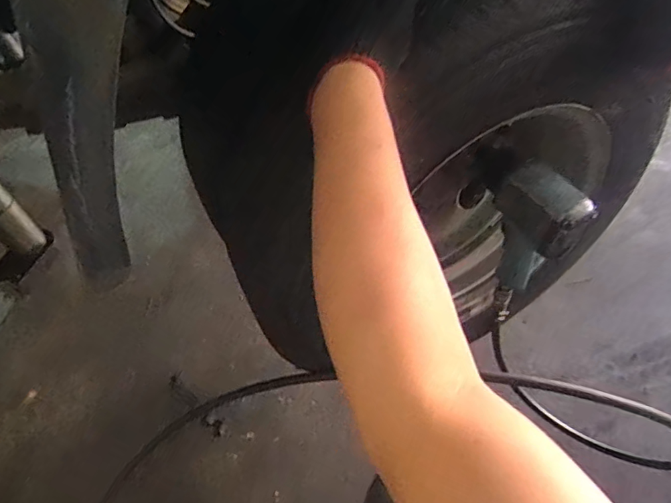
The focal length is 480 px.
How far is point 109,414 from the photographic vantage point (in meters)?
1.09

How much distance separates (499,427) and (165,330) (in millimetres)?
1067

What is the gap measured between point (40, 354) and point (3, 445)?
19.2 cm

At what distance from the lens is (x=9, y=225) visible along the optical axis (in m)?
0.79

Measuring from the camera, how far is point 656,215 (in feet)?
4.15

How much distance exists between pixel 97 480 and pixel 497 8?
1.13 meters

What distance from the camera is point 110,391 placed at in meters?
1.11

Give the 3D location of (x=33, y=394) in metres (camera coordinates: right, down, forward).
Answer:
(-0.673, 0.319, 1.070)

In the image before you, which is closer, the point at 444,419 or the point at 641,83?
the point at 444,419

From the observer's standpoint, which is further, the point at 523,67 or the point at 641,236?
the point at 641,236

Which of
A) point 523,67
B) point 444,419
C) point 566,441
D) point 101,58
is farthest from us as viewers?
point 566,441

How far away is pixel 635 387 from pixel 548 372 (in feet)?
0.53

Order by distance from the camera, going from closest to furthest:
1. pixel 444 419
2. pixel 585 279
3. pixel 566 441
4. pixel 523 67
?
pixel 444 419 → pixel 523 67 → pixel 566 441 → pixel 585 279

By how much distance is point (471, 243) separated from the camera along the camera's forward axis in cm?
82.7

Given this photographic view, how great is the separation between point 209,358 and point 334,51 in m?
0.74

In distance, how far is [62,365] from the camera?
1106mm

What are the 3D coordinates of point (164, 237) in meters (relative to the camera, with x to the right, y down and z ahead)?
(-0.494, -0.042, 1.384)

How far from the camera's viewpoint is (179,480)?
932mm

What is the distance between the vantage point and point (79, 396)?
108.4 cm

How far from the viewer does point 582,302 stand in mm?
1103

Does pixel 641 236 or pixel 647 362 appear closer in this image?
pixel 647 362

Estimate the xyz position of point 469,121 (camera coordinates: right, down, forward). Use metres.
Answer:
(0.132, -0.128, 0.471)

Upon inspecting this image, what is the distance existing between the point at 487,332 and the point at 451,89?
1.753 ft
